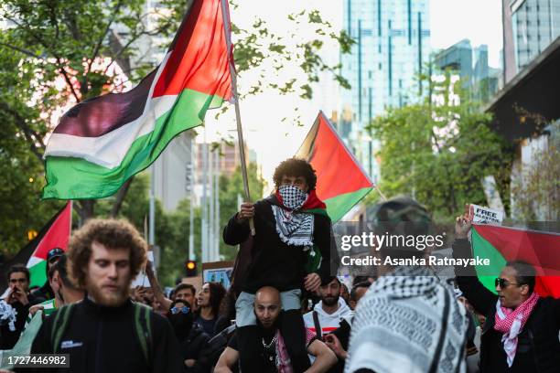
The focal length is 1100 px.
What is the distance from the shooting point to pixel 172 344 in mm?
5344

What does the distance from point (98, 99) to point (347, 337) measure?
120 inches

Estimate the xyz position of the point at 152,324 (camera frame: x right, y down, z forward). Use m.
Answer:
(-0.62, 0.67, 5.32)

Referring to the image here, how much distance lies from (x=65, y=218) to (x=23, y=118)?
7454 millimetres

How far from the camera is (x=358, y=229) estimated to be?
343 inches

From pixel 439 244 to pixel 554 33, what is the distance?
25.0 m

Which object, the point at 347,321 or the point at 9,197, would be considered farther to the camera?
the point at 9,197

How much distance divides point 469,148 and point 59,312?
37496 millimetres

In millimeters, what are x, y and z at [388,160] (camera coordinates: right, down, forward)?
(4471, -1075, 45281)

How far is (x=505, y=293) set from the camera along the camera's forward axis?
8.44m

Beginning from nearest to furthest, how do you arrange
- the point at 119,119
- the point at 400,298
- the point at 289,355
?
the point at 400,298 < the point at 289,355 < the point at 119,119

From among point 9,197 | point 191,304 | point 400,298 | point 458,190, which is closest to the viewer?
point 400,298

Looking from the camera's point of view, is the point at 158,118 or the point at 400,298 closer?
the point at 400,298

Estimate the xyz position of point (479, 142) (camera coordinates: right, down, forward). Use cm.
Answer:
(772, -172, 4259)

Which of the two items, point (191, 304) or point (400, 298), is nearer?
point (400, 298)

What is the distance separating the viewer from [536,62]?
3222 cm

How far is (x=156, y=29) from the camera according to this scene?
22.0 meters

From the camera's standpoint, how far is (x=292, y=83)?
2058 centimetres

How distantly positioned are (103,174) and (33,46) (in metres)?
12.8

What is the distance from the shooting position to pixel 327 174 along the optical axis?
565 inches

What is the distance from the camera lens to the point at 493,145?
1646 inches

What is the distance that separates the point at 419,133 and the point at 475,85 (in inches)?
188

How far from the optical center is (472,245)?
8.84m
